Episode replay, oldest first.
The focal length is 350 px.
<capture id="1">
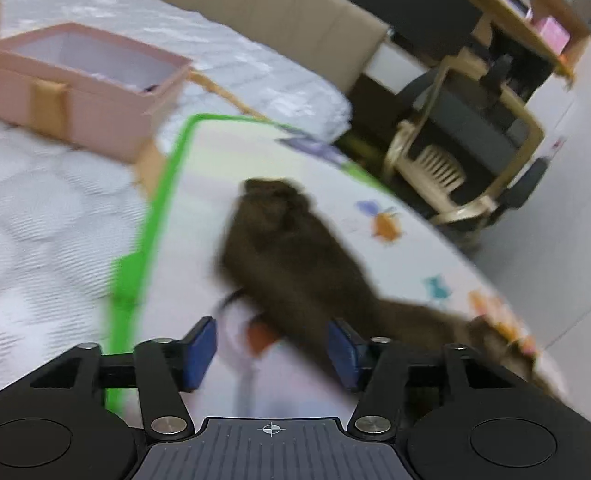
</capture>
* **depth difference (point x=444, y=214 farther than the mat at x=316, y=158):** 0.656 meters
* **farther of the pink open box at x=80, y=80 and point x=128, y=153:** point x=128, y=153
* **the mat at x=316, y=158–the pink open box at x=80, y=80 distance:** 0.294 meters
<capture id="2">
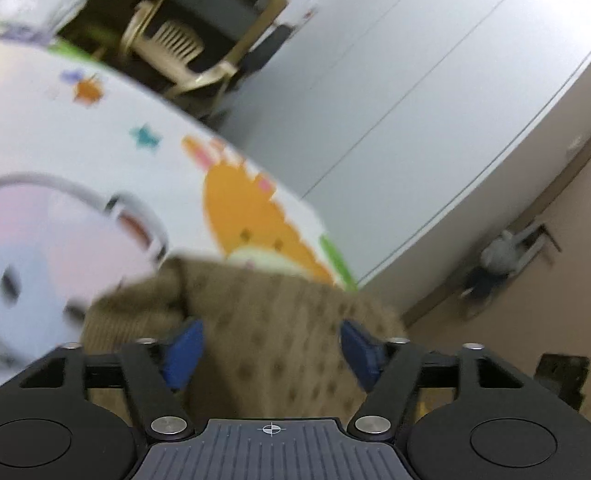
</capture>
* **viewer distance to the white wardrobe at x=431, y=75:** 0.930 meters
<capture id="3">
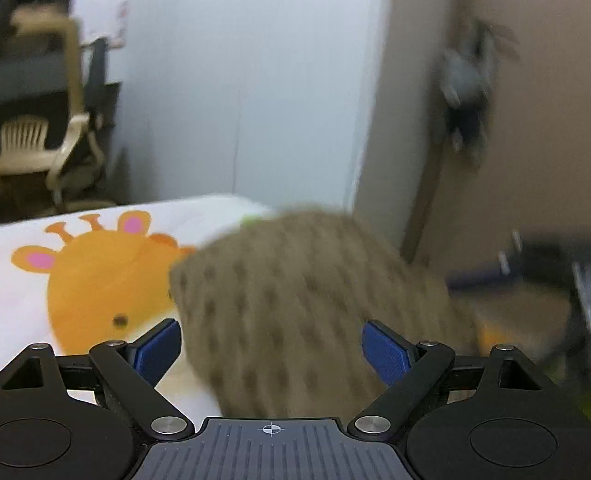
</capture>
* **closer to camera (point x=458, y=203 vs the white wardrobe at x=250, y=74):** the white wardrobe at x=250, y=74
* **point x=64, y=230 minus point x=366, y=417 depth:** 0.262 meters
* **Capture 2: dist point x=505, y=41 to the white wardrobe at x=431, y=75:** 0.285 meters
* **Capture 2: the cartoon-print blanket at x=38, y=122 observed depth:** 0.244 meters
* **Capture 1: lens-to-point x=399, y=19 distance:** 1.307 meters
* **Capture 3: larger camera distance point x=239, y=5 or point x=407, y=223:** point x=407, y=223
